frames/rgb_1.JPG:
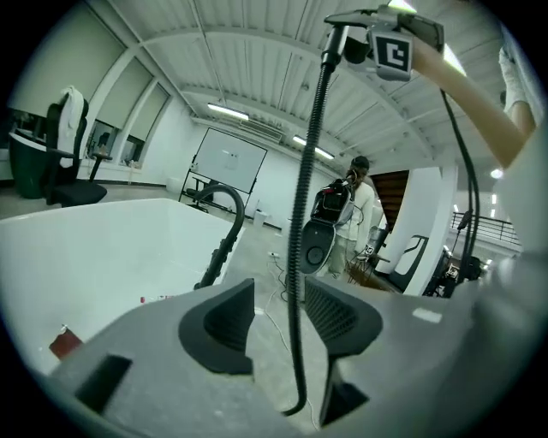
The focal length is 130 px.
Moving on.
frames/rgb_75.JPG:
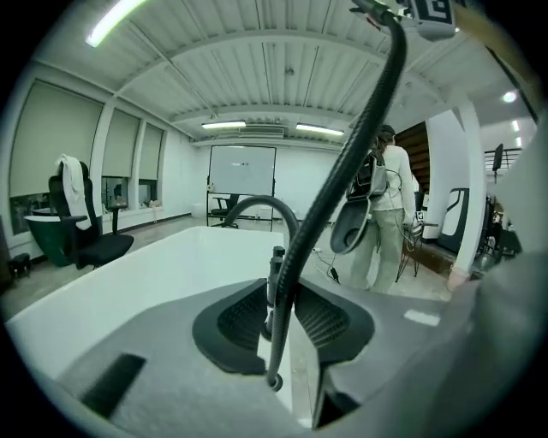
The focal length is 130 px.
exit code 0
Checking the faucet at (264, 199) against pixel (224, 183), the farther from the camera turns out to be pixel (224, 183).
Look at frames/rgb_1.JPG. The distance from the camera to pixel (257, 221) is 3.9m.
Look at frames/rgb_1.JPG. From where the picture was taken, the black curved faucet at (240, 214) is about 0.4m away.
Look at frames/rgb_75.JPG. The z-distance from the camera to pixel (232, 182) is 2.2m.
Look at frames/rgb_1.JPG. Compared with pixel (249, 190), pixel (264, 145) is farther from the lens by 1.7m.
